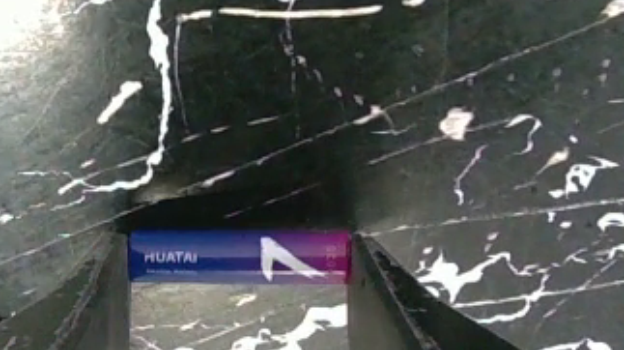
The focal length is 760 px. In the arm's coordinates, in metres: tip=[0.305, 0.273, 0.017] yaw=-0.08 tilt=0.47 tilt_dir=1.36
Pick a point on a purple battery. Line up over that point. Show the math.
Purple battery: at (211, 256)
Going straight down, the gripper lands at: (245, 255)
Error right in the picture: about -0.006 m
Error up in the picture: about 0.001 m
Picture right, in the arm's axes = (cos(yaw), sin(yaw)) = (cos(-0.08), sin(-0.08)) = (0.997, -0.080)
Picture up, in the arm's axes = (-sin(yaw), cos(yaw)) = (0.080, 0.997)
Move = error right * picture right + error up * picture up = -0.006 * (0.997, -0.080) + 0.001 * (0.080, 0.997) = (-0.006, 0.001) m
Target = tip + move = (0.305, 0.273) + (-0.006, 0.001) = (0.299, 0.274) m
Distance to move = sqrt((-0.006)^2 + 0.001^2) = 0.006 m
Already lined up (within 0.02 m)? 0.006 < 0.02, so yes
